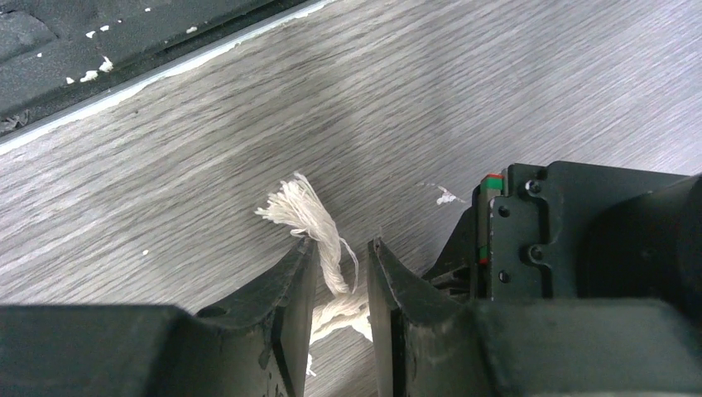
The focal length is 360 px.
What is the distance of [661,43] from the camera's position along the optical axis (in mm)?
188

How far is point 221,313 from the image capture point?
7.1 centimetres

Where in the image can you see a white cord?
(331, 248)

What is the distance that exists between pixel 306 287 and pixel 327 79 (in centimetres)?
6.8

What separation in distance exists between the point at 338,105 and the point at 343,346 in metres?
0.136

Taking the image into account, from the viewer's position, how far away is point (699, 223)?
7.0 cm

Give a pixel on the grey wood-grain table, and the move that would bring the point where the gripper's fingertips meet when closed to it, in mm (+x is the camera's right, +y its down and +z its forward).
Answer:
(513, 74), offset (75, -73, 4)

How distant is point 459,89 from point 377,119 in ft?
0.127

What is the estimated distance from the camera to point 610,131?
207 millimetres

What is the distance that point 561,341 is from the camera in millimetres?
33

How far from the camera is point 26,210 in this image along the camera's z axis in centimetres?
10.0

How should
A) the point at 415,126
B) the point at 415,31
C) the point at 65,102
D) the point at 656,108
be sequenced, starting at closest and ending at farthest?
the point at 65,102 → the point at 415,31 → the point at 415,126 → the point at 656,108

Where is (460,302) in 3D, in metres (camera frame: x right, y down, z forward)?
(0.041, 0.036, 0.129)

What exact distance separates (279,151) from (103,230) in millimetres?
61

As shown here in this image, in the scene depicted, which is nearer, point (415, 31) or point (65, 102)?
point (65, 102)

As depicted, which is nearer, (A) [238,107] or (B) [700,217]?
(B) [700,217]

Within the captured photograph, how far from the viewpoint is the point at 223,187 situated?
12.2 centimetres

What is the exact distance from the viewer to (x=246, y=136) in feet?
0.383

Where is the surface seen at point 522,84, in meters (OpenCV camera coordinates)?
(0.079, -0.053, 0.159)
